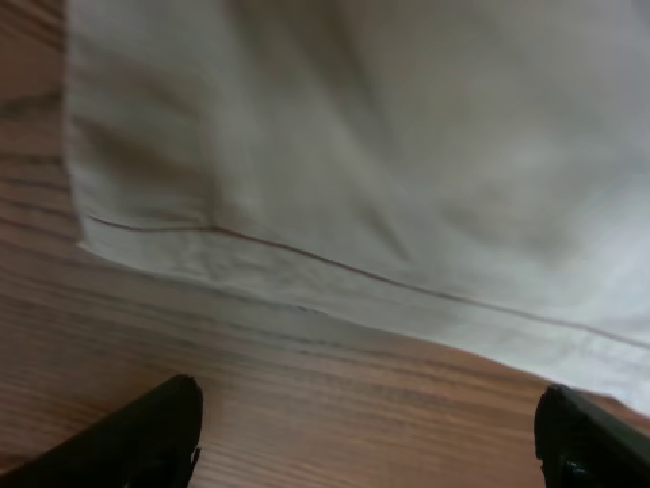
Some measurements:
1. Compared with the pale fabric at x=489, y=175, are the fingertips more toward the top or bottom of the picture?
Bottom.
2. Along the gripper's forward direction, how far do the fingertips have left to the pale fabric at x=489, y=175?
1.8 in forward.
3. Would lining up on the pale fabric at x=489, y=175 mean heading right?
yep
